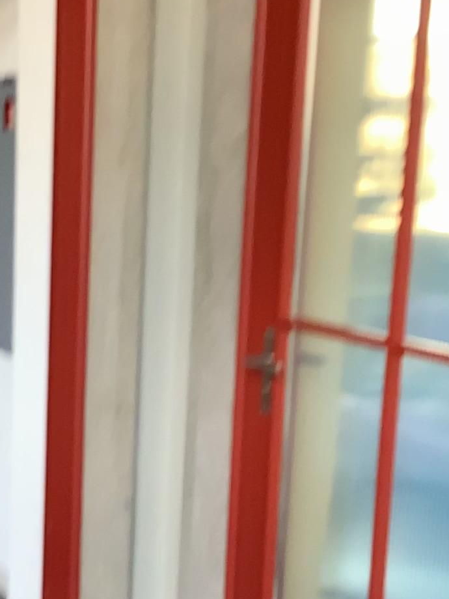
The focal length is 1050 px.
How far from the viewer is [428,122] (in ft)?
7.59

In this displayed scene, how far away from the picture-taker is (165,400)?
3.02 m

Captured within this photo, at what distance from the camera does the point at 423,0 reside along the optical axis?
2.30m

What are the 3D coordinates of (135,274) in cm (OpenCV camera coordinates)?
(-25, -7, 294)

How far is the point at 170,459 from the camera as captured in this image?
3.04m

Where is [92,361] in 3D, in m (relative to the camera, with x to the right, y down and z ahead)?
(-0.37, 0.17, 2.90)

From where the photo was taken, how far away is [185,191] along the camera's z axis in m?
2.95

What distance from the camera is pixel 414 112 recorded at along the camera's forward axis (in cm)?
233

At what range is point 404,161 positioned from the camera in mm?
2349

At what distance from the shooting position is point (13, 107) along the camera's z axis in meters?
3.26

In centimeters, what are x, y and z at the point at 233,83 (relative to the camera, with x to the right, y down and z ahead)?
(2, -57, 282)

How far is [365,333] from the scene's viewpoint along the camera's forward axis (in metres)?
2.79
